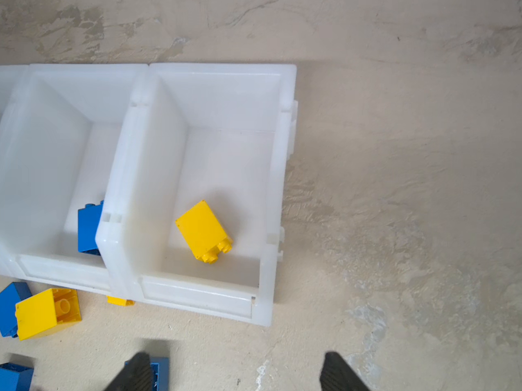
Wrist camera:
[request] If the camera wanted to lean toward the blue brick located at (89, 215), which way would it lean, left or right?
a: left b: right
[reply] a
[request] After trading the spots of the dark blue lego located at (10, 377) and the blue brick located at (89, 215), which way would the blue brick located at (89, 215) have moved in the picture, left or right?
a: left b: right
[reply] a
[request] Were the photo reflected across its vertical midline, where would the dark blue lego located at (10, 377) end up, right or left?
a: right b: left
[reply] a
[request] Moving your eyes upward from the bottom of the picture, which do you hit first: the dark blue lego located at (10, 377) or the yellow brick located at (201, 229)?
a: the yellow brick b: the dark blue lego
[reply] b
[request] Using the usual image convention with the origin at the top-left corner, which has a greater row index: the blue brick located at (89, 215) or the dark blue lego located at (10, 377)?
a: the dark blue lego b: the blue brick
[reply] a
